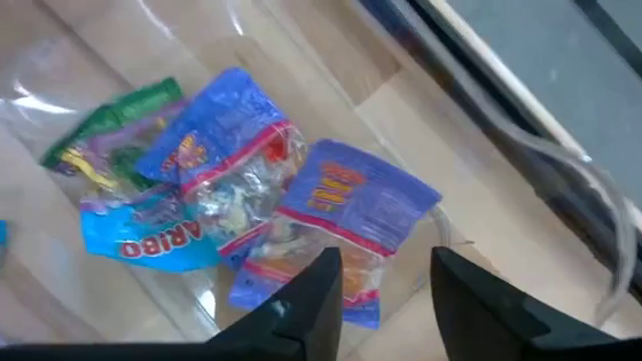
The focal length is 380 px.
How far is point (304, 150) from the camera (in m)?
0.191
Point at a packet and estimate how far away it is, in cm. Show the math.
Position in the image: (355, 202)
Edge pixels: (274, 215), (384, 269)
Size in pixels = √((384 - 274)² + (269 - 215)²) = 123 px
Actual size ≈ 6.4 cm
Distance from the camera = focal length × actual size / size in pixels = 380 × 6.4 / 123 = 19.8 cm
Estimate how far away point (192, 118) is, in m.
0.182
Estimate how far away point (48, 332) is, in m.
0.179
